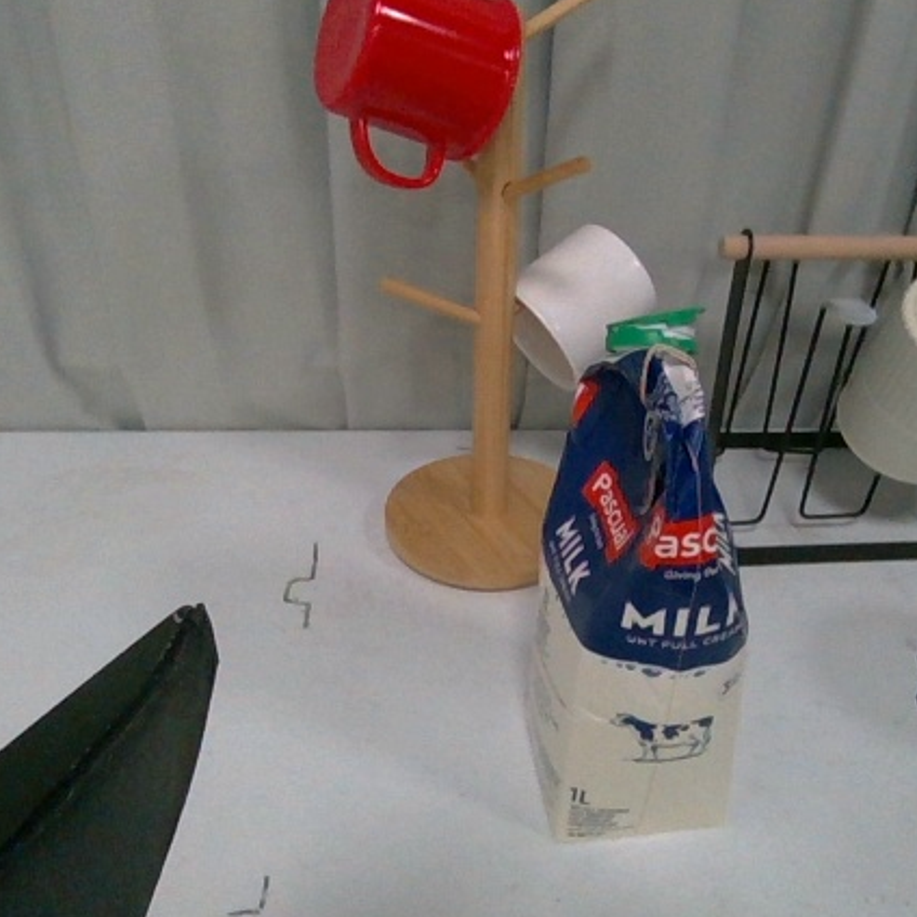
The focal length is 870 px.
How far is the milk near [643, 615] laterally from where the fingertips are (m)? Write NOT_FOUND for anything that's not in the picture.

Roughly 0.046 m right for the milk near [643, 615].

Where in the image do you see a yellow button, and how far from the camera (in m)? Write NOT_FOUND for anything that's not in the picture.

NOT_FOUND

